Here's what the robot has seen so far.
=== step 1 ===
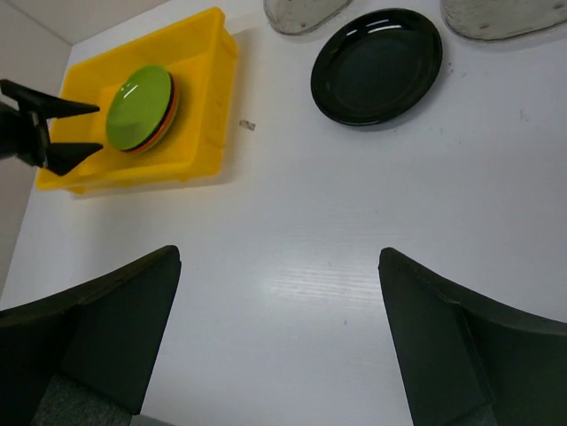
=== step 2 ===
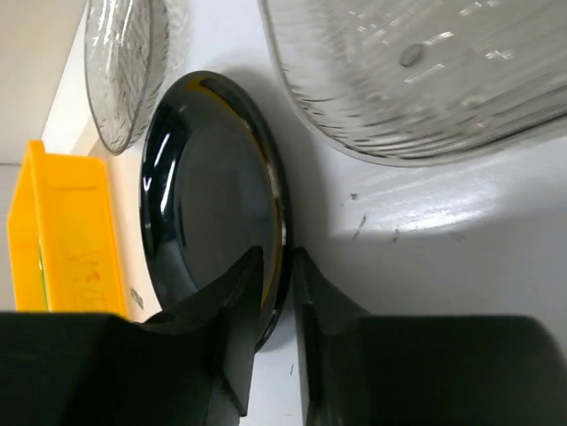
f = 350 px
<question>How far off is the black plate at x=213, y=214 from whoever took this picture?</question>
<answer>19.1 cm</answer>
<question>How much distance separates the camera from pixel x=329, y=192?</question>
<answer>13.8 cm</answer>
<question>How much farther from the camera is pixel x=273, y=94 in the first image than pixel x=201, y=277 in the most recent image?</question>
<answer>26.6 cm</answer>
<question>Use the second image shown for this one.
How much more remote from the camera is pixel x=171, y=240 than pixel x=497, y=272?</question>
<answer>12.9 cm</answer>
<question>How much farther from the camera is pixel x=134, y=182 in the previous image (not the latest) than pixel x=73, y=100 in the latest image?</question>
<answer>11.5 cm</answer>
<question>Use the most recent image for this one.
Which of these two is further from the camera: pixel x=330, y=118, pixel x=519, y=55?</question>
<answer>Pixel x=330, y=118</answer>
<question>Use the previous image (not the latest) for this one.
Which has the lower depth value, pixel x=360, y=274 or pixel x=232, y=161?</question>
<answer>Pixel x=360, y=274</answer>
